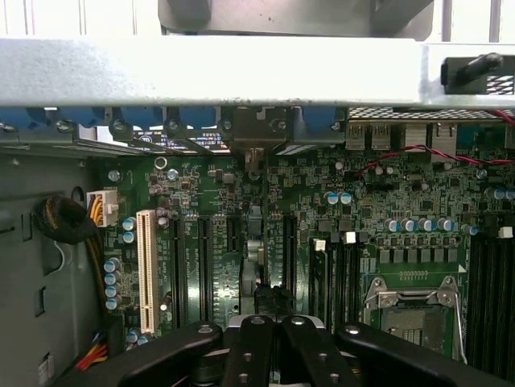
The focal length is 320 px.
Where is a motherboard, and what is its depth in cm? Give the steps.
Position in the image: (367, 245)
Edge pixels: (104, 233), (475, 250)
Span in pixels = sqrt((475 - 104)^2 + (250 - 233)^2) = 371 px
True span: about 27.8 cm
Depth = focal length * true span / span in pixels = 320 * 27.8 / 371 = 24.0 cm
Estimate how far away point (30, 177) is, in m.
0.164
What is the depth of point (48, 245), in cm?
18.0
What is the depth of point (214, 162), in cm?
22.8
